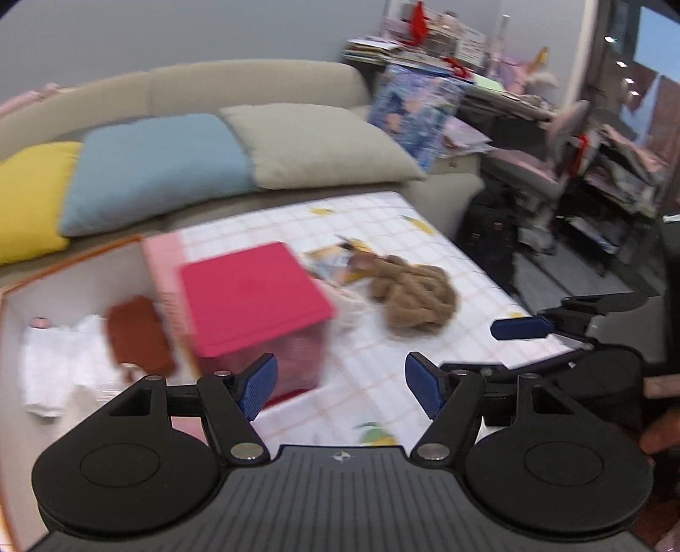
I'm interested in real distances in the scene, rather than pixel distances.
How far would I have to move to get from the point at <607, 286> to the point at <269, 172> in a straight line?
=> ~189.5 cm
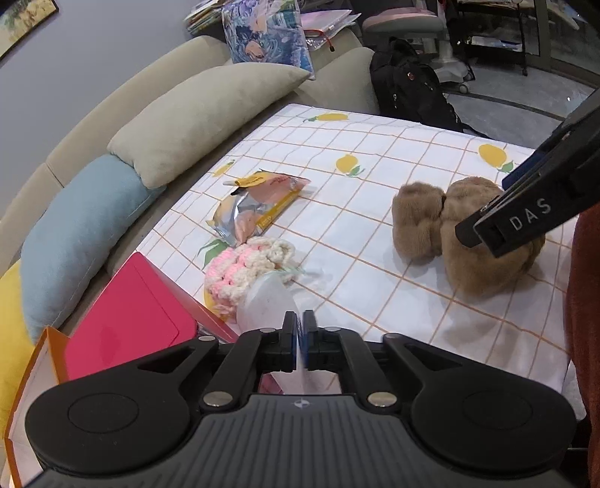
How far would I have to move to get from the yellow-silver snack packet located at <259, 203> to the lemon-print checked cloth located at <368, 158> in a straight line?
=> ~15.4 cm
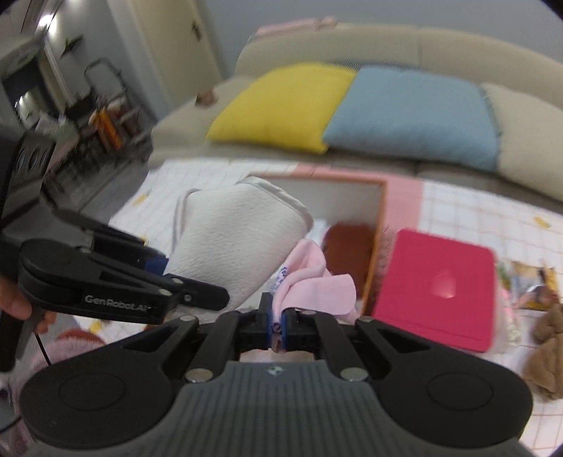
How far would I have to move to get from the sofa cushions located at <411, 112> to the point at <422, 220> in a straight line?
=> ~26.7 cm
